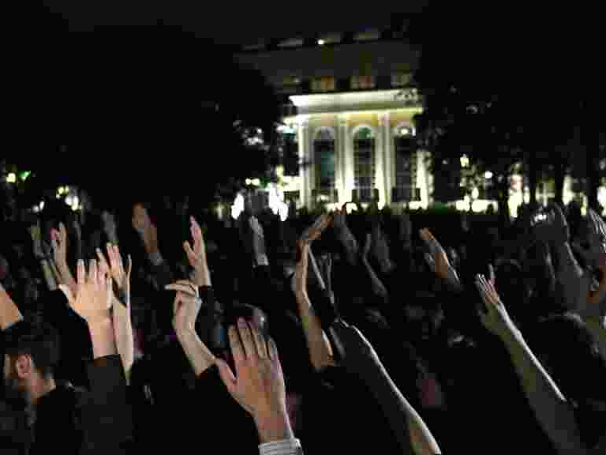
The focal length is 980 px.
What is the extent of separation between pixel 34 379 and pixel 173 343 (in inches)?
66.0

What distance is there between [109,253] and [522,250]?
569cm

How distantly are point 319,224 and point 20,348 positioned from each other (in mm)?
2644

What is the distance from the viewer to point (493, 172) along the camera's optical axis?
41.6 m

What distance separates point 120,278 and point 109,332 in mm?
843

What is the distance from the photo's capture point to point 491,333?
14.6 ft

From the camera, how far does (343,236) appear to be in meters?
10.1

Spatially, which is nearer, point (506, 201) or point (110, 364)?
point (110, 364)

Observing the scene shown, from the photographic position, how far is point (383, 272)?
29.6 feet

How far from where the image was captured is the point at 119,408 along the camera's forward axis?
3558 mm

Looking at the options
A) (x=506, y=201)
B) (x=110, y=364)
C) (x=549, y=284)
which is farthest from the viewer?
(x=506, y=201)

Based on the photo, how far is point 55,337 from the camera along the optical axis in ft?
13.0

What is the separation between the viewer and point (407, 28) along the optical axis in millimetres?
38982

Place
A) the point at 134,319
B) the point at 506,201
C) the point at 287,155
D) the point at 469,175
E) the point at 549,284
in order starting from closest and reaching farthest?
1. the point at 134,319
2. the point at 549,284
3. the point at 506,201
4. the point at 469,175
5. the point at 287,155

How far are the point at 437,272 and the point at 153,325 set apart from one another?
1.85m

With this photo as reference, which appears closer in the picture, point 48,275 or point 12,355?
point 12,355

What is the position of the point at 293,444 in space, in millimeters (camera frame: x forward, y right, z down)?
(2707, -25, 599)

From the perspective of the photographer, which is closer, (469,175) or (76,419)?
(76,419)

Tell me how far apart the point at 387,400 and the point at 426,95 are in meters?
36.9

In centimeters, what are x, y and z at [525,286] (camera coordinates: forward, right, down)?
(705, 161, 43)

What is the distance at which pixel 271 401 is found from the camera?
273 centimetres

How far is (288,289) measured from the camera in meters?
7.13

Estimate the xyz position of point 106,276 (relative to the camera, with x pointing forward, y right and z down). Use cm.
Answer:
(386, -77, 19)
